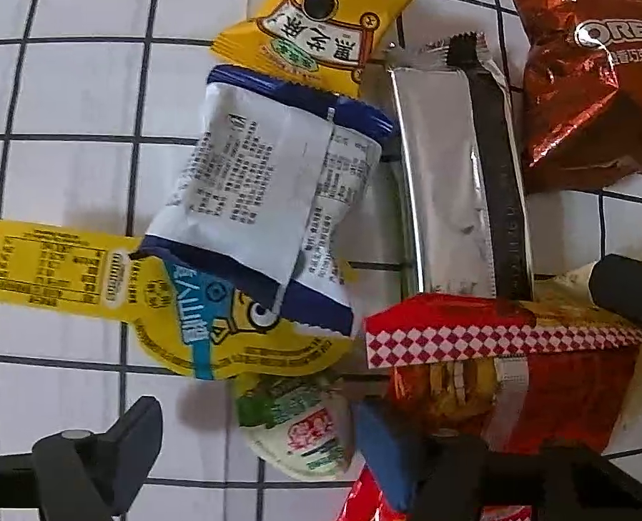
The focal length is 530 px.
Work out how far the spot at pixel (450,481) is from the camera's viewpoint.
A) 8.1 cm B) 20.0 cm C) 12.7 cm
A)

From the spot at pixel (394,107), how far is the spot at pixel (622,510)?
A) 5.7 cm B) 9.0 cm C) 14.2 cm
C)

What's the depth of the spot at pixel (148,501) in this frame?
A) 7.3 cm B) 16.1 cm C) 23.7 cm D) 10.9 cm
B)

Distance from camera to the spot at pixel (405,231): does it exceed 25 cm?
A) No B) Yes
A)

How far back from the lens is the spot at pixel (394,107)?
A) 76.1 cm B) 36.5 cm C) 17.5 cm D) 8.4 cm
C)

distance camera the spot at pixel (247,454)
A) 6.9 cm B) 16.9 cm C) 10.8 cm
B)

